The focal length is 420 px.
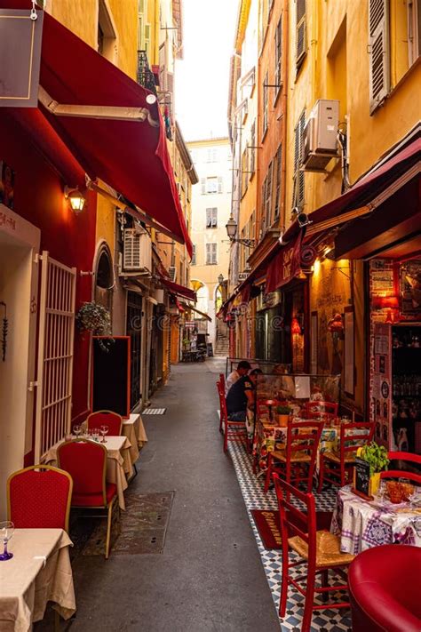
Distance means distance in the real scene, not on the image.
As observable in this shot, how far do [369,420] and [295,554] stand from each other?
8.22 ft

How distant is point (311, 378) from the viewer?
7.42 m

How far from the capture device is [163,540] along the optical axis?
178 inches

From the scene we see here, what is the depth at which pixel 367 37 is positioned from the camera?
5.74 m

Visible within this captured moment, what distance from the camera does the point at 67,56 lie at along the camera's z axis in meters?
2.86

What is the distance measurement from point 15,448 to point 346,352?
5.16 m

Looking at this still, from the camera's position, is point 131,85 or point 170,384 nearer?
point 131,85

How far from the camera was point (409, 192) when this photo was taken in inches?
169

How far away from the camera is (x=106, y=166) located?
15.1 feet

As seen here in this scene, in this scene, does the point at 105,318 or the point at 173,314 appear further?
the point at 173,314

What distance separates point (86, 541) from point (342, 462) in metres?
3.25

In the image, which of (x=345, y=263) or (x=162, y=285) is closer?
(x=345, y=263)

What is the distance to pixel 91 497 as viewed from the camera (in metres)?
4.30

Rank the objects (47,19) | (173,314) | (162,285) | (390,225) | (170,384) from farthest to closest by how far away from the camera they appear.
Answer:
1. (173,314)
2. (170,384)
3. (162,285)
4. (390,225)
5. (47,19)

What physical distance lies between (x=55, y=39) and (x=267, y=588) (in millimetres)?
4519

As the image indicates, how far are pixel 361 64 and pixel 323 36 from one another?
9.81 ft

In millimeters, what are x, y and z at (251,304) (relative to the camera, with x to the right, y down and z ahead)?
(1764, -493, 17922)

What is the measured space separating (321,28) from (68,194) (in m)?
6.56

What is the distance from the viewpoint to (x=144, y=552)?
4.26 m

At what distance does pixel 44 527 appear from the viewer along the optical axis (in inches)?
129

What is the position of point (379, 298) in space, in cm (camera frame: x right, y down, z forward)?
(242, -25, 599)

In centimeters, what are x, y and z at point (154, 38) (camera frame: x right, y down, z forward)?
(-181, -890, 1348)

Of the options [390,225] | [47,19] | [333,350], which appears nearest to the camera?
[47,19]
